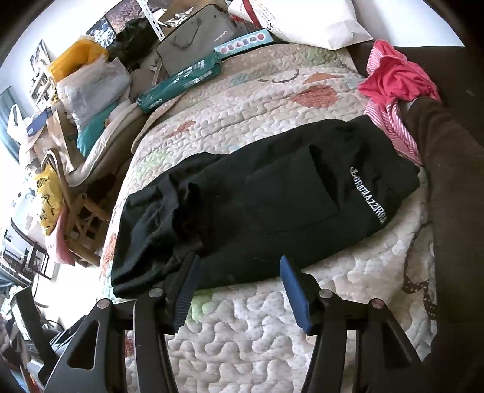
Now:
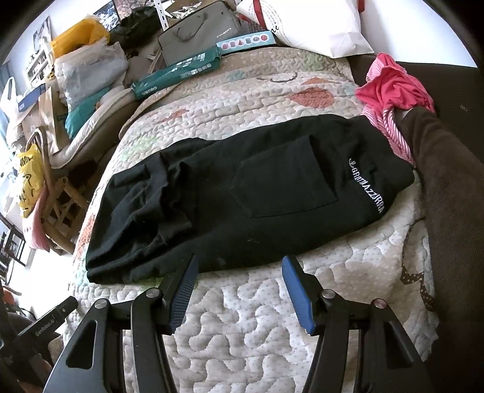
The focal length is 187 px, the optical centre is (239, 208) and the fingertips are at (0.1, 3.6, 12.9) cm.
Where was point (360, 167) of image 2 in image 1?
[362, 176]
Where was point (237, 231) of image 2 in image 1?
[246, 249]
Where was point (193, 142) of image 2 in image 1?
[201, 158]
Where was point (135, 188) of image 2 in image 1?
[150, 208]
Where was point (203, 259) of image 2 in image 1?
[215, 276]
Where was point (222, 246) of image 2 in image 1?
[232, 264]
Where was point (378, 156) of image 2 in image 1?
[382, 161]
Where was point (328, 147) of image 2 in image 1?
[330, 156]
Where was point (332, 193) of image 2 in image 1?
[335, 205]
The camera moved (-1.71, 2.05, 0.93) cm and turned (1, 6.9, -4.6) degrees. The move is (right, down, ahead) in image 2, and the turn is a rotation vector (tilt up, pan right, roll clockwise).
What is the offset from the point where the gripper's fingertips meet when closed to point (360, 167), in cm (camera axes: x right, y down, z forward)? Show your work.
Same point in image 1: (362, 176)
Lens distortion: significant, but it mostly cancels in the depth
Corrected for the turn = (362, 176) rotated by (-1, -6.9, 4.6) degrees = (334, 190)
Shift in x = 334 - 360 = -26 px
Pixels from centre = 334 - 239 = 95 px
Depth = (focal length * move right - pixels from centre * move ahead) / shift = (187 * (-1.71) - 95 * 0.93) / (-26) = (-319.77 - 88.35) / (-26) = -408.12 / (-26) = 15.7 cm
Right of the camera: about 12.2 cm
Down from the camera: about -4.1 cm
Offset = (right, down, depth) - fingertips = (12.2, -4.1, 15.7) - (0.1, 3.6, 12.9) = (12.1, -7.7, 2.8) cm
If I closed now, would that point be between the fingertips? no
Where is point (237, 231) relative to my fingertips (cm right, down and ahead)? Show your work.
Same point in image 1: (246, 249)
Lens distortion: small
Corrected for the turn = (246, 249) rotated by (-1, -6.9, 4.6) degrees = (220, 252)
Shift in y = 252 - 231 = 21 px
Pixels from centre = 252 - 208 = 44 px
Depth = (focal length * move down - pixels from centre * move ahead) / shift = (187 * 2.05 - 44 * 0.93) / 21 = (383.35 - 40.92) / 21 = 342.43 / 21 = 16.3 cm
Right of the camera = (x - centre x) * depth / focal length = (237 - 239) * 16.3 / 187 = -0.2 cm
Down from the camera = (y - centre y) * depth / focal length = (231 - 208) * 16.3 / 187 = 2.0 cm
Offset = (right, down, depth) - fingertips = (-0.2, 2.0, 16.3) - (0.1, 3.6, 12.9) = (-0.3, -1.6, 3.4) cm
If I closed now, would that point be between the fingertips? no
